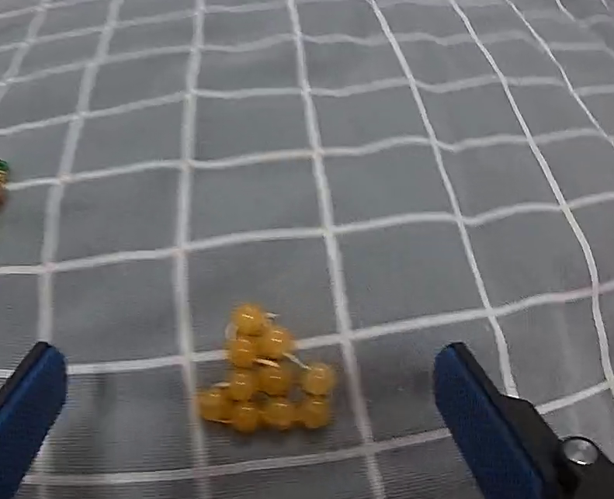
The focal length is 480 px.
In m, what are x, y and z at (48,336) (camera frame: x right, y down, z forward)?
(-0.082, 0.029, 0.136)

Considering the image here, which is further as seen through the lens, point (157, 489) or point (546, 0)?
point (546, 0)

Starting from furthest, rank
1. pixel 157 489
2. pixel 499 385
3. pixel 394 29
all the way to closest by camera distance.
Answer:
pixel 394 29 > pixel 499 385 > pixel 157 489

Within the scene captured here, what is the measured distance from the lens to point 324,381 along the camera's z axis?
0.138 meters

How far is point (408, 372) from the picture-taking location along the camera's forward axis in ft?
0.462

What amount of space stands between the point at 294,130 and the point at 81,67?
0.362 ft

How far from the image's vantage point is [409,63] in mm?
210

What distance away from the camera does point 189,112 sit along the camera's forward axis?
18.4cm

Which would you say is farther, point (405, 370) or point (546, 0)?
point (546, 0)

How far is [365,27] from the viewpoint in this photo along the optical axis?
0.223m

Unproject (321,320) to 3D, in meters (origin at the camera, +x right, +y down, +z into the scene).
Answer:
(0.005, 0.022, 0.146)

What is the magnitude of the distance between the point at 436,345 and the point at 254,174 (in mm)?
87

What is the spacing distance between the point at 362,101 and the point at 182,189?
3.32 inches

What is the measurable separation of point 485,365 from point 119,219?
13.2cm

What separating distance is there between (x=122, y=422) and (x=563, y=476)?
0.116 meters

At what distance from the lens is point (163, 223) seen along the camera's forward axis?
158 millimetres

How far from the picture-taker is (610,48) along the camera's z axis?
235 mm

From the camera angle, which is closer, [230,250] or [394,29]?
[230,250]

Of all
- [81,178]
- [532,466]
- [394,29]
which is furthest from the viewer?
[394,29]

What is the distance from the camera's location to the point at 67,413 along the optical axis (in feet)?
0.414

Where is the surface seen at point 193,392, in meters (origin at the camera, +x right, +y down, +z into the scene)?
(-0.033, 0.043, 0.134)

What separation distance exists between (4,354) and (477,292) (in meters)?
0.158

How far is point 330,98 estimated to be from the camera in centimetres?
19.3
